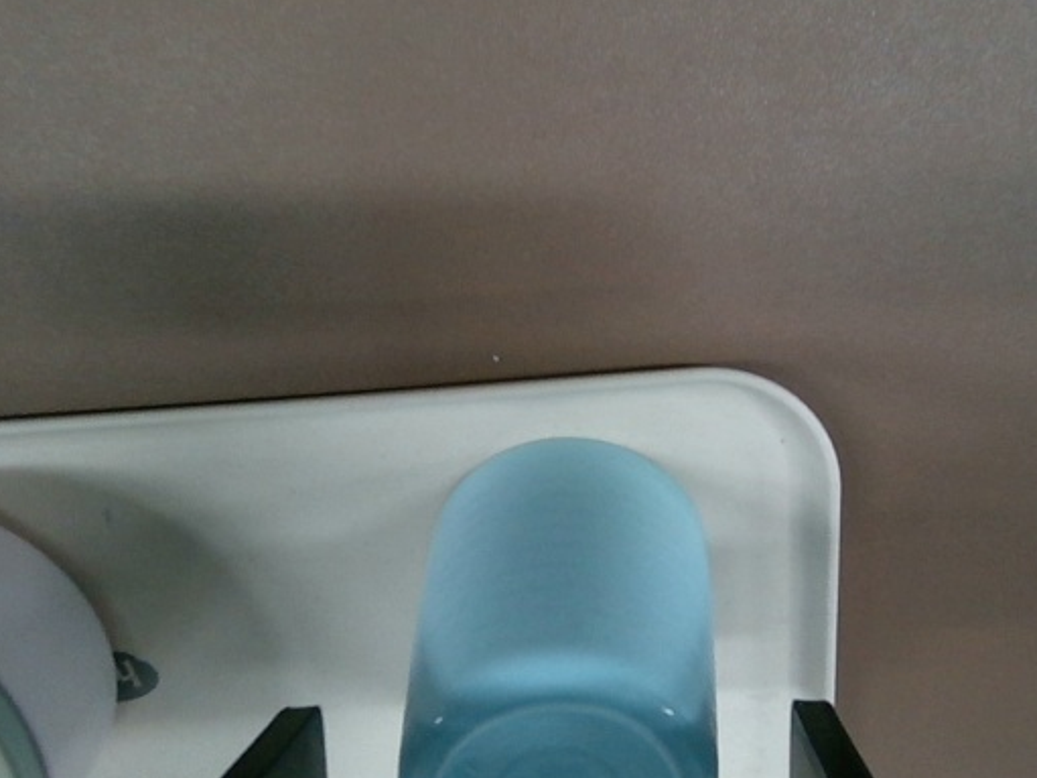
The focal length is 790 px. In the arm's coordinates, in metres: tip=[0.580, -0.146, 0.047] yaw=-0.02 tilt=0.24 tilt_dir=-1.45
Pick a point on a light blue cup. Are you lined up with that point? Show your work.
Light blue cup: pixel (557, 768)
Spot straight below the gripper: (561, 718)
Error right in the picture ≈ 0.001 m
Error up in the picture ≈ 0.017 m (measured parallel to the ground, though from here the point appears below the landing spot)
Picture right, in the arm's axes = (cos(yaw), sin(yaw)) = (cos(-0.02), sin(-0.02)) = (1.000, -0.020)
Picture up, in the arm's axes = (-sin(yaw), cos(yaw)) = (0.020, 1.000)
Move = error right · picture right + error up · picture up = 0.001 · (1.000, -0.020) + 0.017 · (0.020, 1.000) = (0.001, 0.017) m
Target = tip + move = (0.580, -0.146) + (0.001, 0.017) = (0.581, -0.129) m
Length of the move = √(0.001² + 0.017²) = 0.017 m
Lined up (within 0.02 m)? 0.017 < 0.02, so yes
